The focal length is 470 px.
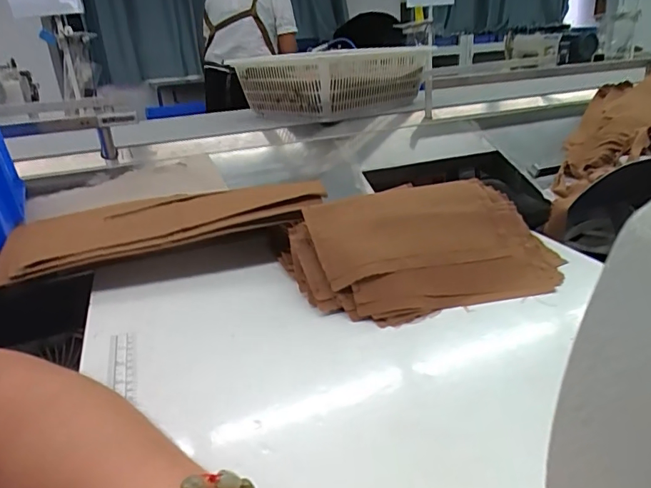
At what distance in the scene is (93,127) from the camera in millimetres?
859

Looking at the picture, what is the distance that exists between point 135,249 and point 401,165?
0.62 m

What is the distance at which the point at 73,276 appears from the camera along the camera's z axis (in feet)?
1.87

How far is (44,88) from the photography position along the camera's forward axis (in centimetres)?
173.2

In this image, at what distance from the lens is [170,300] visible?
518 millimetres

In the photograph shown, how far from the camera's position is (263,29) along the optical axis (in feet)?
6.95

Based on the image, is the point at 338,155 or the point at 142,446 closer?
the point at 142,446

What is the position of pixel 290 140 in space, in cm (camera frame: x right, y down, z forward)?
(-7.5, -22.0, 101.0)

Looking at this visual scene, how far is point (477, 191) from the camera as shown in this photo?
54.2 cm

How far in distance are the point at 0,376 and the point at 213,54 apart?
2028mm

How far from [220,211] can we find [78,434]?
34.2cm

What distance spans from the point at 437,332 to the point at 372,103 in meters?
0.83

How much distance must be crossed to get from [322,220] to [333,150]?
56.2 centimetres

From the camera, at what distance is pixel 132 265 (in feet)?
1.98

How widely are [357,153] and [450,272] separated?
616mm

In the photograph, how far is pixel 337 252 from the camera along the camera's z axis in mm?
475

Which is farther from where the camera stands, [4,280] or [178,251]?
[178,251]

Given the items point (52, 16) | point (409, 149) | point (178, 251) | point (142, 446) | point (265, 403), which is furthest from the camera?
point (52, 16)

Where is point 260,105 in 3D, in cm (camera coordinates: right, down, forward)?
(-16.3, -34.6, 117.8)

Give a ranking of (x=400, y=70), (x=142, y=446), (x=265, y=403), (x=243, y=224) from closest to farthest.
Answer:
(x=142, y=446) → (x=265, y=403) → (x=243, y=224) → (x=400, y=70)

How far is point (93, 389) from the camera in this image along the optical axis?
0.29 m

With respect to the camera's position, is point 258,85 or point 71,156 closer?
point 71,156

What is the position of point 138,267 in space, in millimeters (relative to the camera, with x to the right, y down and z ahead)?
(-240, 31, 605)
